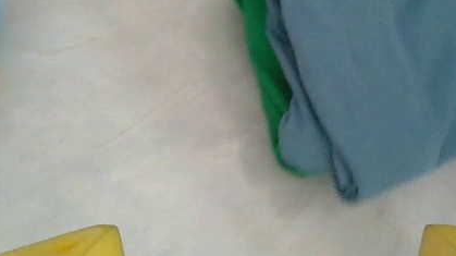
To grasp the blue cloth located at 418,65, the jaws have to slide right.
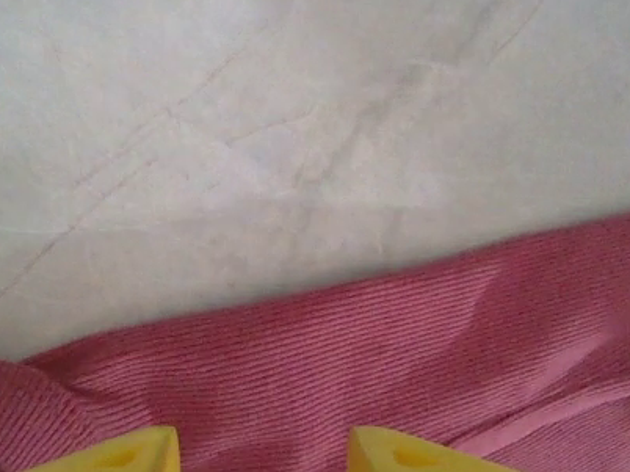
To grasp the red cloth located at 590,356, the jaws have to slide right.
